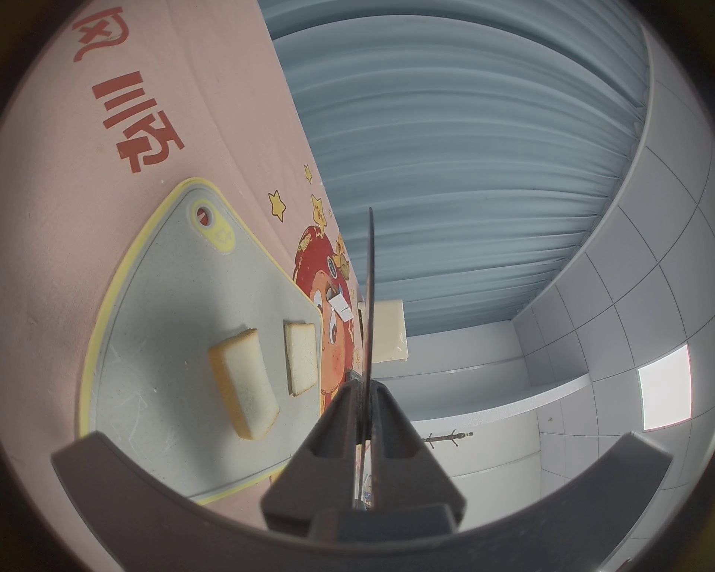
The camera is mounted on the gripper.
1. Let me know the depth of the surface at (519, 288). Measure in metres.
Looks like 1.810 metres.
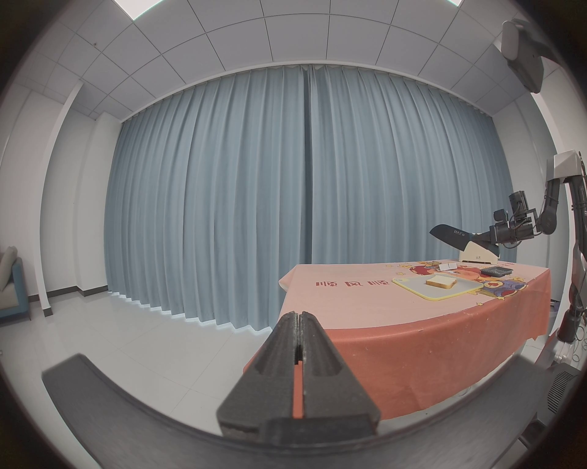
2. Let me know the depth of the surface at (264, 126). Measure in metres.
Looks like 1.311 metres.
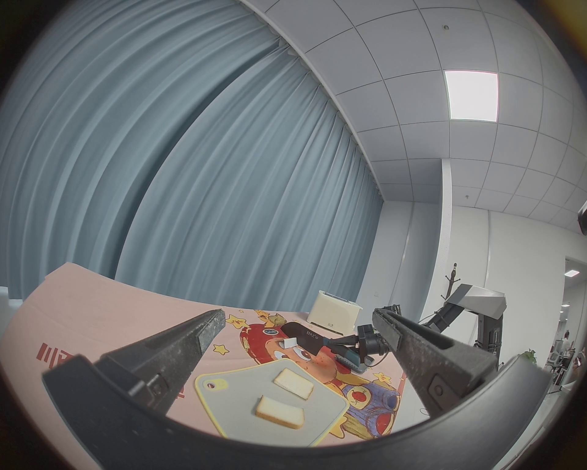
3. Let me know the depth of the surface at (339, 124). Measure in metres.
Looks like 1.697 metres.
